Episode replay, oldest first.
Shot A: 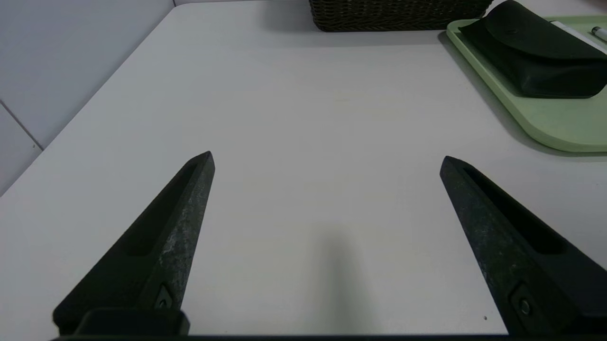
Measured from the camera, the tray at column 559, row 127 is 27.2cm away.
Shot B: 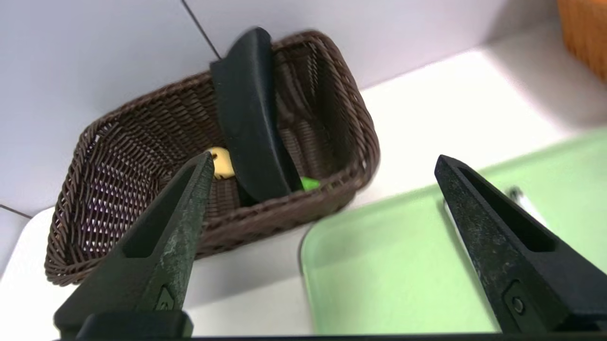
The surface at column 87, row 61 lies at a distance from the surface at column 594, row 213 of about 47.2cm.
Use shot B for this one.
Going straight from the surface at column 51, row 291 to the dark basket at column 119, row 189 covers 16.6cm.
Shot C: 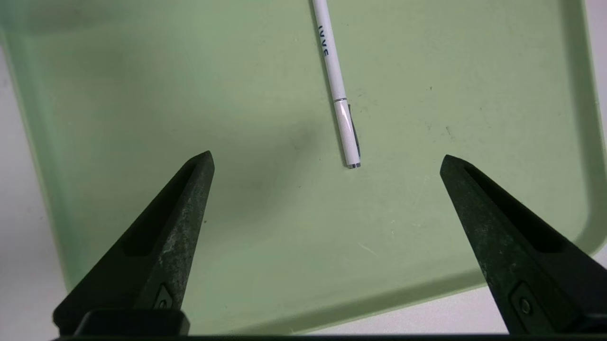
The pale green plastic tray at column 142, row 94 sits 19.9cm from the camera.
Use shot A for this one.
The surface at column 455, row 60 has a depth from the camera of 36.7cm.
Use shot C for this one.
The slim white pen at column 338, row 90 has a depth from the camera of 20.7cm.
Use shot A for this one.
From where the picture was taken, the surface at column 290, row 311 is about 17.5cm away.
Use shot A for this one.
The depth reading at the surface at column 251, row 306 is 17.8cm.
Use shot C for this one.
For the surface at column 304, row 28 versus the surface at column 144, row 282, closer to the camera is the surface at column 144, row 282.
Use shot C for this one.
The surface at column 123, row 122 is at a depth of 19.8cm.
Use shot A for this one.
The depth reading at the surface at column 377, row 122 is 29.0cm.
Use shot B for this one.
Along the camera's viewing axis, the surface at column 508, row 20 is 34.7cm out.
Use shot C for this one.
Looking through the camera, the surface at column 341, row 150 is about 21.5cm away.
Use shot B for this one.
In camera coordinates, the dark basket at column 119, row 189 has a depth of 34.2cm.
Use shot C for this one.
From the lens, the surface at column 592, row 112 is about 22.9cm away.
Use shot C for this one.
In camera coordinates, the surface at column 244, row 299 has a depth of 21.2cm.
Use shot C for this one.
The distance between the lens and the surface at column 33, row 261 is 19.8cm.
